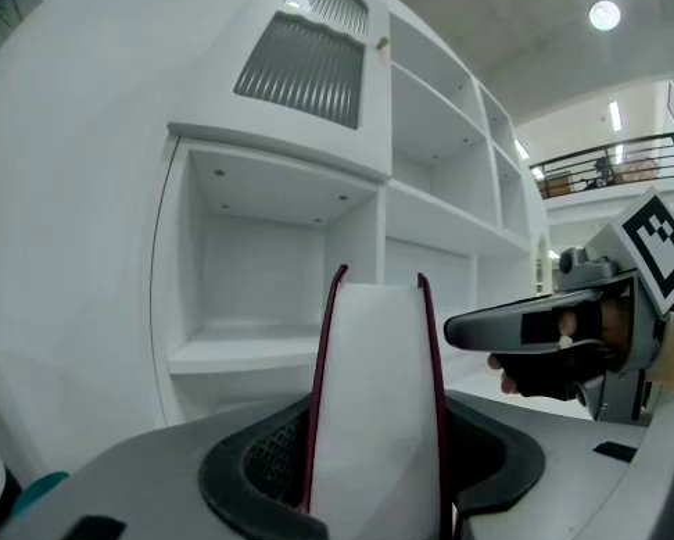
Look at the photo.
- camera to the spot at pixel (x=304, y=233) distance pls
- 19.4 inches
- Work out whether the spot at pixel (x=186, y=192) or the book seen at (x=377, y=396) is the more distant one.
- the spot at pixel (x=186, y=192)
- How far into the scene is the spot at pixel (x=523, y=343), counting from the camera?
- 3.6 inches
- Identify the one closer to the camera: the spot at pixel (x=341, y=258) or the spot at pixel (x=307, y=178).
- the spot at pixel (x=307, y=178)
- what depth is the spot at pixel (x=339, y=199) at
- 13.4 inches
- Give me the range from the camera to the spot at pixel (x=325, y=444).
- 2.2 inches
